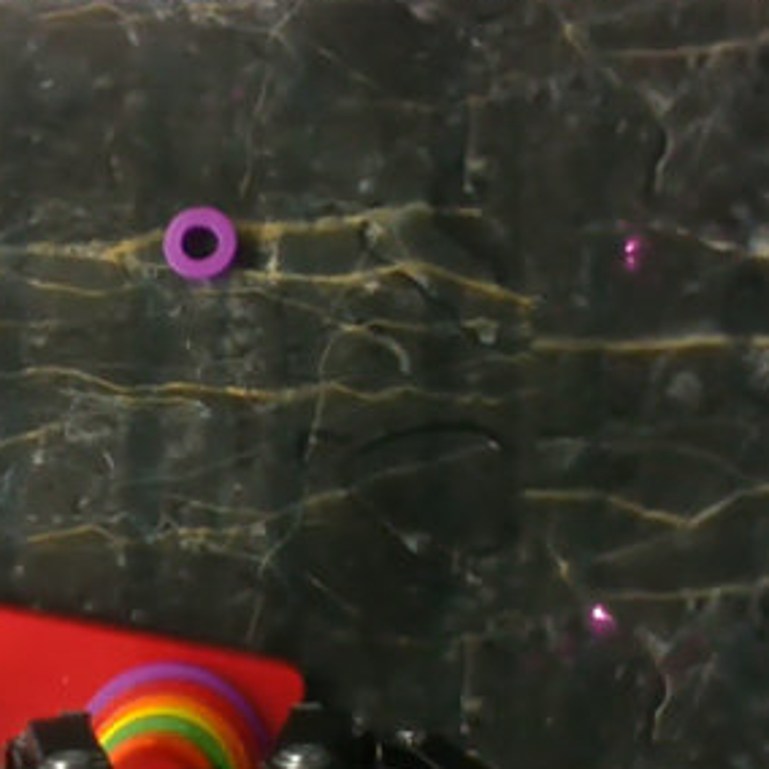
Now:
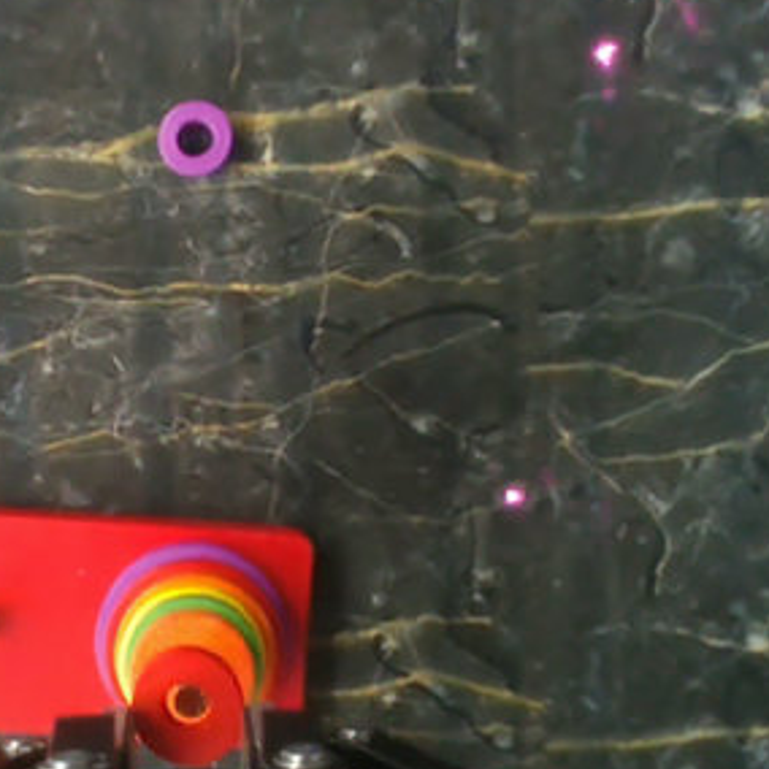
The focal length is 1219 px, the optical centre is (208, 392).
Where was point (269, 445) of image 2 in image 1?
[256, 552]
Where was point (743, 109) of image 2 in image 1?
[755, 247]
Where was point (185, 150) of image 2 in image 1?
[189, 254]
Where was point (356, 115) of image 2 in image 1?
[361, 230]
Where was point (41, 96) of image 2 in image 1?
[55, 195]
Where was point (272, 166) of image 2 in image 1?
[275, 274]
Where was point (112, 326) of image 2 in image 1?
[106, 421]
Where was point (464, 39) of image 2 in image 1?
[472, 163]
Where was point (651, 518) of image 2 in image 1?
[650, 659]
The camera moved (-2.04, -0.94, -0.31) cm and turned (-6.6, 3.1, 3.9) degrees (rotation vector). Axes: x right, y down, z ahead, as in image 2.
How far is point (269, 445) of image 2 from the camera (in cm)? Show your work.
Same point in image 1: (256, 552)
Lens distortion: small
With the camera's turn undone = (256, 552) rotated by (6.6, -3.1, -3.9) degrees = (196, 409)
Parallax in x = 196 − 269 = -73 px
Pixels from centre = 196 − 208 = -12 px
Depth = (focal length × move right − pixels from centre × move ahead) ÷ parallax = (1219 × (-2.04) − (-12) × (-0.31)) ÷ (-73) = (-2486.76 − 3.72) ÷ (-73) = -2490.48 ÷ (-73) = 34.1 cm
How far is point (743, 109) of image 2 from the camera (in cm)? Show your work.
Same point in image 1: (755, 247)
Lens distortion: small
With the camera's turn undone = (755, 247) rotated by (6.6, -3.1, -3.9) degrees = (673, 72)
Parallax in x = 673 − 743 = -70 px
Pixels from centre = 673 − 208 = 465 px
Depth = (focal length × move right − pixels from centre × move ahead) ÷ parallax = (1219 × (-2.04) − 465 × (-0.31)) ÷ (-70) = (-2486.76 − (-144.15)) ÷ (-70) = -2342.61 ÷ (-70) = 33.5 cm
